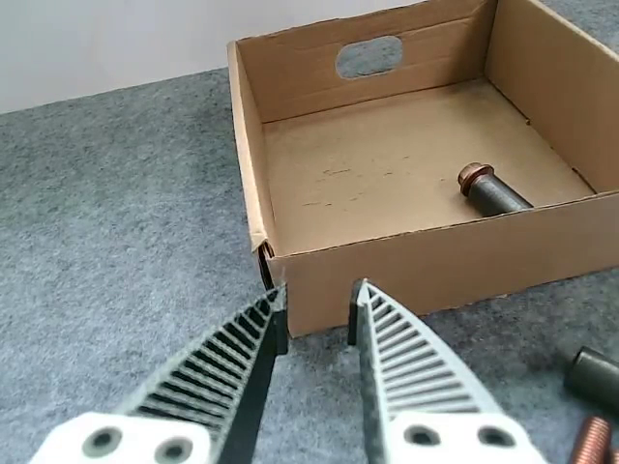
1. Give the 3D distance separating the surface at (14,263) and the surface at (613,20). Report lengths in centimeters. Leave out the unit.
51.4
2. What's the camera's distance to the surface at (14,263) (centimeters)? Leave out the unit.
26.2
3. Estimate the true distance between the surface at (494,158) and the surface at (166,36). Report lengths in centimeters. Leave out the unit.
29.4
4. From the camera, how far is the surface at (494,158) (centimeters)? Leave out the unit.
27.3
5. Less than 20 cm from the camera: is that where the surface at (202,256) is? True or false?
false
